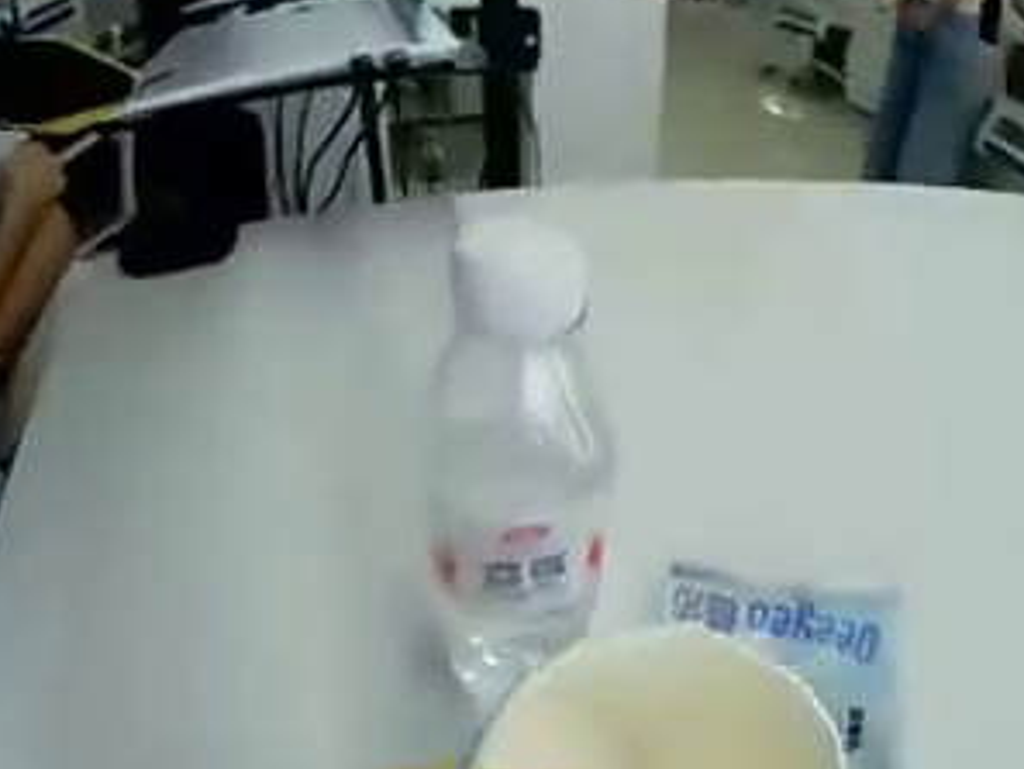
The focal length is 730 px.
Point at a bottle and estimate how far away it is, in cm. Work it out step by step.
Position in the image: (515, 412)
Opposite edges: (429, 468), (611, 468)
Size in the image = 611 - 429 = 182 px
True size ≈ 5.0 cm
Distance from the camera = focal length · true size / size in the image = 730 · 5.0 / 182 = 20.1 cm
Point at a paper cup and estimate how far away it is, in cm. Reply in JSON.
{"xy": [670, 722], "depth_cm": 11.7}
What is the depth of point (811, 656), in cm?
25.8
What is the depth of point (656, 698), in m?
0.118
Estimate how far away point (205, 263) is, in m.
0.532
